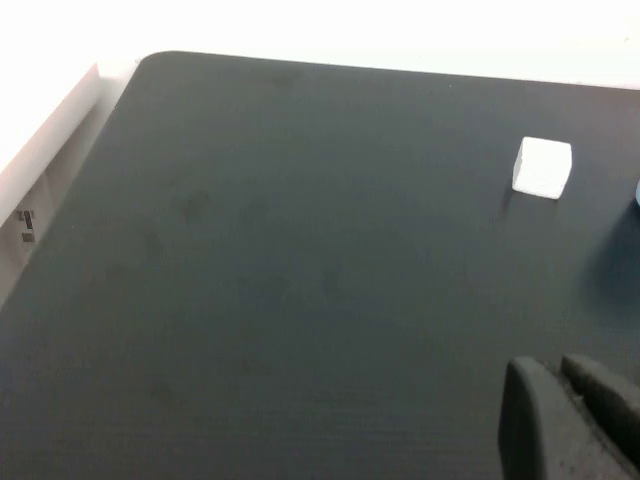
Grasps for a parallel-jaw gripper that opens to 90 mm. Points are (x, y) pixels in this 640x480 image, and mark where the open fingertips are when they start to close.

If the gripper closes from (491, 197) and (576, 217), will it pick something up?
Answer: No

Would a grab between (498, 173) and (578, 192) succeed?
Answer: Yes

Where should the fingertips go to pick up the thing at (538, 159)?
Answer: [[499, 163], [577, 181]]

